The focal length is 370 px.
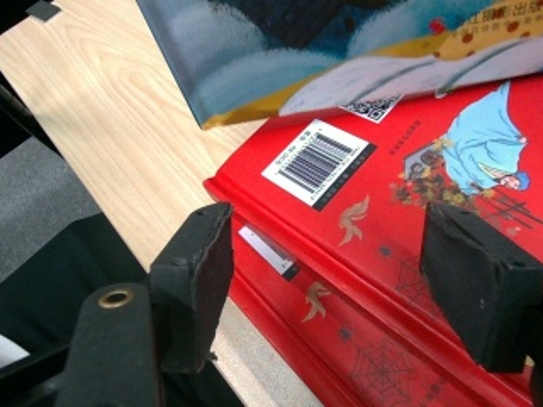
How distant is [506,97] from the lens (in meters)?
0.129

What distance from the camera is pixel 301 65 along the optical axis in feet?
0.434

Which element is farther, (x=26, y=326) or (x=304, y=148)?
(x=26, y=326)

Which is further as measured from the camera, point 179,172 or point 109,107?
point 109,107

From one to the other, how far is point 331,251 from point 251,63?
7.2cm

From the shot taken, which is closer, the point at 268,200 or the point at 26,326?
the point at 268,200

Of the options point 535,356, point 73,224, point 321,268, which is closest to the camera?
point 535,356

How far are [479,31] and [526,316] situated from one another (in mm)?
102

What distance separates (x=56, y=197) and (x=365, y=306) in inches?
48.57

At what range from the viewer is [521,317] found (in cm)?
6.2

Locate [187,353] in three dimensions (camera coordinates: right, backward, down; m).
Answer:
(-0.016, -0.071, 0.029)

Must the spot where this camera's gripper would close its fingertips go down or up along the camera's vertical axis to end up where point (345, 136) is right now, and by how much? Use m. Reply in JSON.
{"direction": "up", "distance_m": 0.034}

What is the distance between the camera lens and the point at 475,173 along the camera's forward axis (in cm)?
11.7

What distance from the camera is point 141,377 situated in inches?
1.91

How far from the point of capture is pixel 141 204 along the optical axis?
20.4cm

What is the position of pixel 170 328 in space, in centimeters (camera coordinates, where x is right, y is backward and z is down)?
(-1.9, -7.0, 2.3)

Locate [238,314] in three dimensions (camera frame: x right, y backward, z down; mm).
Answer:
(-13, -155, 46)

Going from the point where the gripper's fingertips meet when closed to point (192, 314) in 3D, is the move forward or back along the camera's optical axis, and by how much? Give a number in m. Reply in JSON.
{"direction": "back", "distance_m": 0.042}

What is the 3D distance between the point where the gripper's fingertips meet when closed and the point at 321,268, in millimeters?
15

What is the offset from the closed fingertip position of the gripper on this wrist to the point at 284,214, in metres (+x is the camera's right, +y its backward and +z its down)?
(-0.011, -0.021, -0.004)

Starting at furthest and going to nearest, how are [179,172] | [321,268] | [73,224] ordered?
1. [73,224]
2. [179,172]
3. [321,268]

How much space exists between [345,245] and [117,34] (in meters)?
0.295

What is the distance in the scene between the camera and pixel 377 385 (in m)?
0.104

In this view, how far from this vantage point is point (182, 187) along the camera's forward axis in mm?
202

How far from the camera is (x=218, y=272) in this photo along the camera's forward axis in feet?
0.277

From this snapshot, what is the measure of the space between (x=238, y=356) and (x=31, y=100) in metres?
0.272

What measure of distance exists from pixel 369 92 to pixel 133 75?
0.660ft
